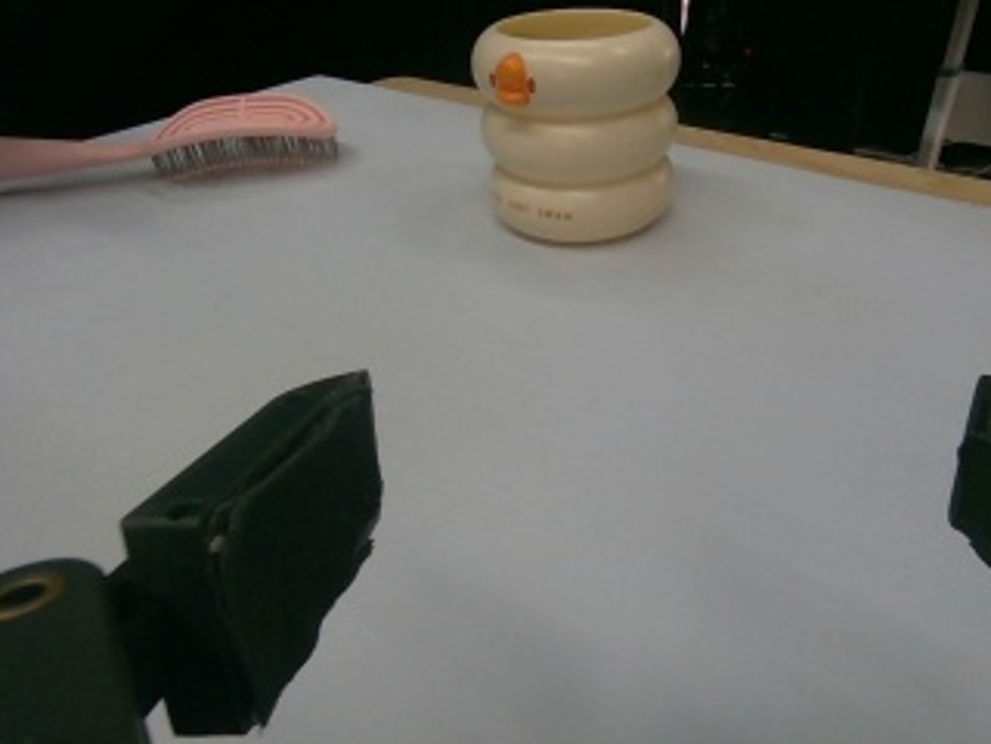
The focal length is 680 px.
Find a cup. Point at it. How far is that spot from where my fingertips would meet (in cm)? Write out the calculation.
Where the fingertips would meet: pixel (649, 410), depth ≈ 11.2 cm
Cup: pixel (577, 125), depth ≈ 31.1 cm
Ahead = object depth - fingertip depth = 31.1 - 11.2 = 19.9 cm
Right of the fingertips ≈ -1.8 cm
Down from the fingertips ≈ -12.0 cm
Total distance = √(ahead² + right² + down²) = √(19.9² + (-1.8)² + (-12.0)²) = 23.3 cm
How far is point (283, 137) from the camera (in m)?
0.461
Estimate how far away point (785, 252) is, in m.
0.340
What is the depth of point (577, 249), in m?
0.350
